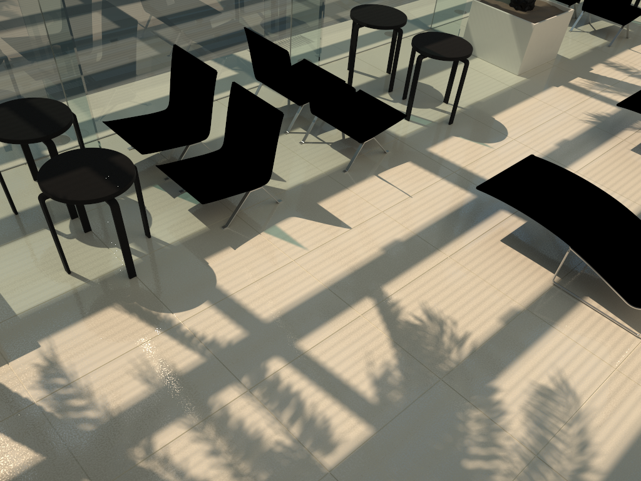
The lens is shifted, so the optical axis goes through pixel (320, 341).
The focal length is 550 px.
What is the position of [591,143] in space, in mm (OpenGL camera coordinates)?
(3184, 2332, -6419)

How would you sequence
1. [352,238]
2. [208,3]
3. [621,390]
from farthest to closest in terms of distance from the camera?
1. [208,3]
2. [352,238]
3. [621,390]

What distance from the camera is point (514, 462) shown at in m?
3.60

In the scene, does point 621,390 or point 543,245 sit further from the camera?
point 543,245

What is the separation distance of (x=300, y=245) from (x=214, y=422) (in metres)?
1.93

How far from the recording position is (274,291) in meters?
4.45

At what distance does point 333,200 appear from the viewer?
5.31 meters

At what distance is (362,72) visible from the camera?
7176mm

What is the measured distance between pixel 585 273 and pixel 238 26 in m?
4.50

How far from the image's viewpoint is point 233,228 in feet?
16.2

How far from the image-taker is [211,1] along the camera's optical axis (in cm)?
563

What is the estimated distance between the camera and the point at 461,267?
190 inches

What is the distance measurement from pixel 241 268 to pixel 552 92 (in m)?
5.29

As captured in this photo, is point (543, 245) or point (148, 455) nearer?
point (148, 455)

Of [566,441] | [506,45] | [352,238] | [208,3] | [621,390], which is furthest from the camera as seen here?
[506,45]

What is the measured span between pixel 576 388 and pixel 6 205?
504 cm

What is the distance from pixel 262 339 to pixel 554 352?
2.27 meters

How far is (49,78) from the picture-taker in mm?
4999

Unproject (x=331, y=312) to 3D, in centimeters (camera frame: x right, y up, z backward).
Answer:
(9, 24, -435)

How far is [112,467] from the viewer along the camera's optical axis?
132 inches

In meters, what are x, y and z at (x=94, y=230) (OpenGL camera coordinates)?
(-1.97, 0.98, -4.77)

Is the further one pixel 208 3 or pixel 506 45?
pixel 506 45

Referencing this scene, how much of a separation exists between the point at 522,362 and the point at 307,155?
3171 millimetres
